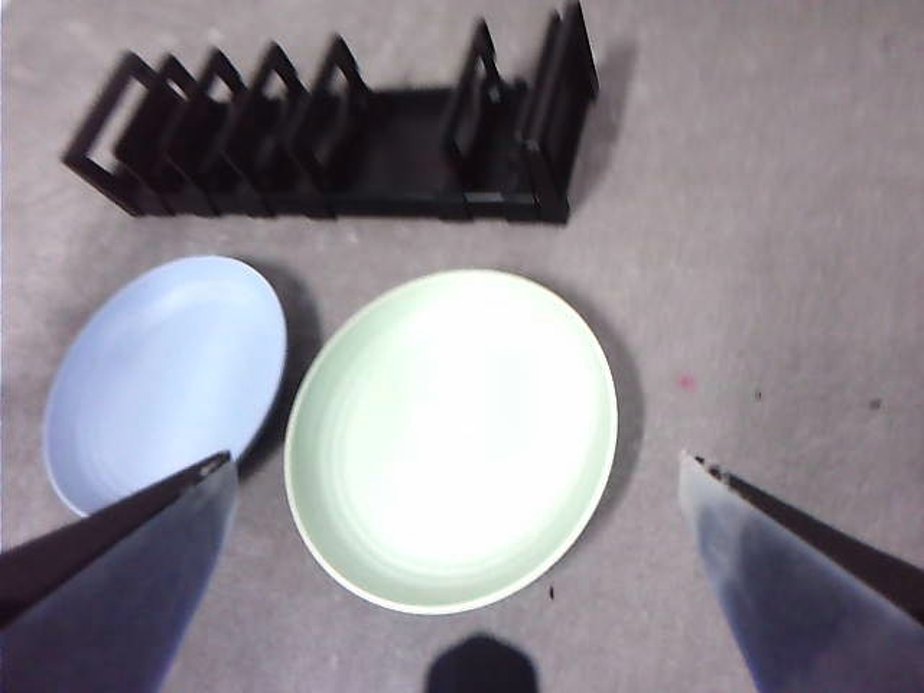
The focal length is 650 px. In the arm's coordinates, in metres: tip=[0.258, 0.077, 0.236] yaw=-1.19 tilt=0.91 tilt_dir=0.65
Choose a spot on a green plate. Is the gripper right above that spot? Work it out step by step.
Green plate: pixel (451, 435)
Going straight down, the gripper lands at: (615, 603)
Error right in the image: about -0.087 m
Error up in the image: about 0.095 m
Image right, in the arm's axes = (cos(yaw), sin(yaw)) = (cos(-1.19), sin(-1.19)) = (0.372, -0.928)
Image up, in the arm's axes = (-sin(yaw), cos(yaw)) = (0.928, 0.372)
Move = error right * image right + error up * image up = -0.087 * (0.372, -0.928) + 0.095 * (0.928, 0.372) = (0.056, 0.116) m
New position = tip + move = (0.258, 0.077) + (0.056, 0.116) = (0.314, 0.193) m
Length of the move = sqrt(0.056^2 + 0.116^2) = 0.129 m
Lined up (within 0.02 m)? 0.129 >= 0.02, so no
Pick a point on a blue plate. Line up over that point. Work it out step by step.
Blue plate: pixel (163, 373)
Going straight down, the gripper lands at: (615, 603)
Error right in the image: about -0.316 m
Error up in the image: about 0.169 m
Image right, in the arm's axes = (cos(yaw), sin(yaw)) = (cos(-1.19), sin(-1.19)) = (0.372, -0.928)
Image up, in the arm's axes = (-sin(yaw), cos(yaw)) = (0.928, 0.372)
Move = error right * image right + error up * image up = -0.316 * (0.372, -0.928) + 0.169 * (0.928, 0.372) = (0.039, 0.356) m
New position = tip + move = (0.258, 0.077) + (0.039, 0.356) = (0.297, 0.433) m
Length of the move = sqrt(0.039^2 + 0.356^2) = 0.358 m
Lined up to begin with (within 0.02 m)? 0.358 >= 0.02, so no
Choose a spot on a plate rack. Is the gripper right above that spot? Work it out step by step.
Plate rack: pixel (334, 130)
Going straight down, the gripper lands at: (615, 603)
Error right in the image: about -0.181 m
Error up in the image: about 0.348 m
Image right, in the arm's axes = (cos(yaw), sin(yaw)) = (cos(-1.19), sin(-1.19)) = (0.372, -0.928)
Image up, in the arm's axes = (-sin(yaw), cos(yaw)) = (0.928, 0.372)
Move = error right * image right + error up * image up = -0.181 * (0.372, -0.928) + 0.348 * (0.928, 0.372) = (0.256, 0.297) m
New position = tip + move = (0.258, 0.077) + (0.256, 0.297) = (0.514, 0.374) m
Length of the move = sqrt(0.256^2 + 0.297^2) = 0.392 m
Lined up (within 0.02 m)? 0.392 >= 0.02, so no
